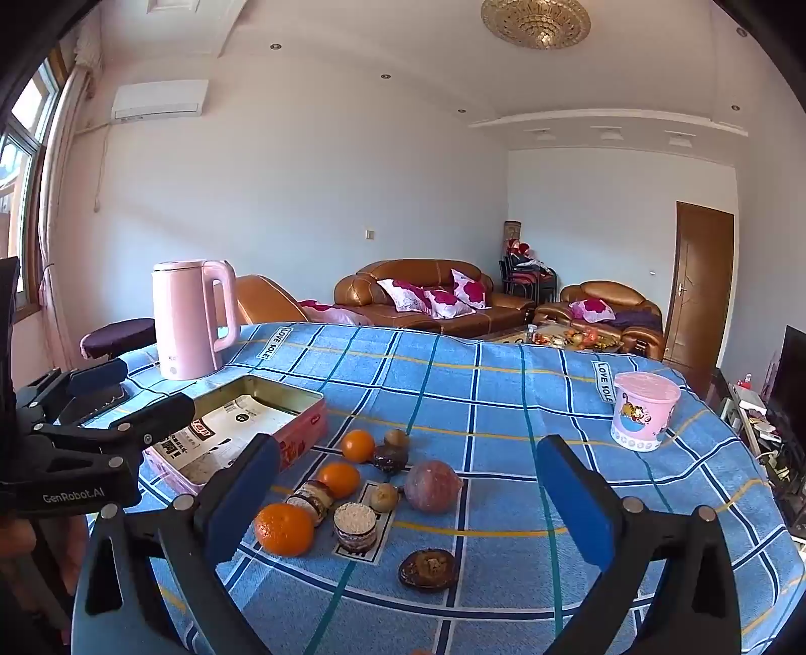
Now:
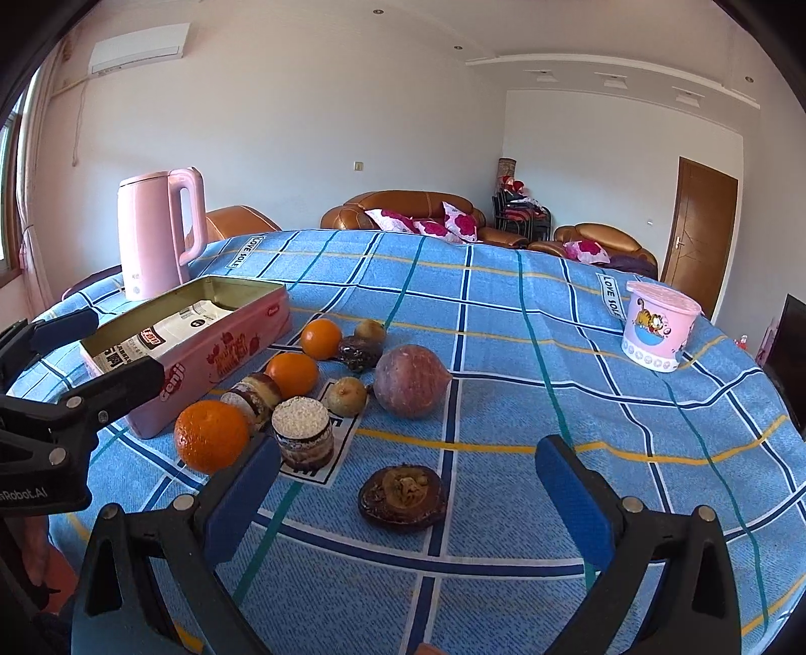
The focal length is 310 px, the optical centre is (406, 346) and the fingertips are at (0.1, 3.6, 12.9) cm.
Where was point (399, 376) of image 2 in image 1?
[425, 487]
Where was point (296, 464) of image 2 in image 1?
[352, 549]
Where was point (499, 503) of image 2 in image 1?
[495, 572]
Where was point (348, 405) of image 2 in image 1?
[386, 506]
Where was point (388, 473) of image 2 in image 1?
[419, 556]
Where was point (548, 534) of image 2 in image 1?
[529, 592]
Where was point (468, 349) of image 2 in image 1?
[476, 451]
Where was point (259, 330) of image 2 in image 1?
[305, 436]
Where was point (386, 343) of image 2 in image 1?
[410, 447]
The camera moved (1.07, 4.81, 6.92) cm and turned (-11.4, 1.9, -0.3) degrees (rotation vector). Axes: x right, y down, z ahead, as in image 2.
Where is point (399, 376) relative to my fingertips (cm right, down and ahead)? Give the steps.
Same point in image 1: (425, 487)
Lens distortion: too large to triangulate
Depth by eye ≈ 18.2 cm
Right of the camera = (x − centre x) × depth / focal length = (399 − 406) × 18.2 / 310 = -0.4 cm
Down from the camera = (y − centre y) × depth / focal length = (376 − 346) × 18.2 / 310 = 1.8 cm
From the fingertips = (right, down, depth) − fingertips = (-0.4, 1.8, 18.2) − (0.1, 3.6, 12.9) = (-0.5, -1.8, 5.3) cm
Between the fingers? no
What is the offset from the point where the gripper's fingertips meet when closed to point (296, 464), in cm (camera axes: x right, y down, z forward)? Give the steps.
Same point in image 1: (352, 549)
Lens distortion: noticeable, but triangulation still works here
With the camera's turn undone = (352, 549) rotated by (11.4, -1.9, 0.3) degrees = (346, 471)
Disparity in x = 346 − 296 = 50 px
Pixels from centre = 346 − 406 = -60 px
Depth = (focal length × move right − pixels from centre × move ahead) / disparity = (310 × 1.07 − (-60) × 6.92) / 50 = (331.7 − (-415.2)) / 50 = 746.9 / 50 = 14.9 cm
Right of the camera ≈ -5.8 cm
Down from the camera ≈ 6.3 cm
From the fingertips = (right, down, depth) − fingertips = (-5.8, 6.3, 14.9) − (0.1, 3.6, 12.9) = (-5.9, 2.7, 2.0) cm
Between the fingers? no
